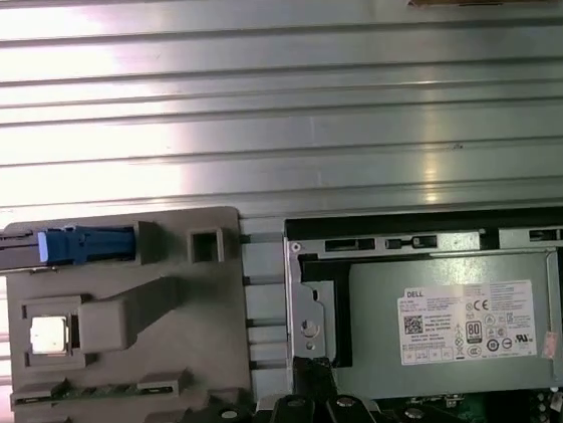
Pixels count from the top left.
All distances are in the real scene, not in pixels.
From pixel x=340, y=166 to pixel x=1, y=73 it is 338 mm.
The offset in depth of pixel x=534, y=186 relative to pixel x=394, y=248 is 173 mm.
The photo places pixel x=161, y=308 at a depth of 322 mm.
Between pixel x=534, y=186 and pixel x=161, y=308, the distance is 366 mm.
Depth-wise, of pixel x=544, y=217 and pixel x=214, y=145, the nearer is pixel x=544, y=217.
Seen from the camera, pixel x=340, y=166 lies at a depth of 381 mm.
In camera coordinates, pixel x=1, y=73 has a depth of 385 mm.
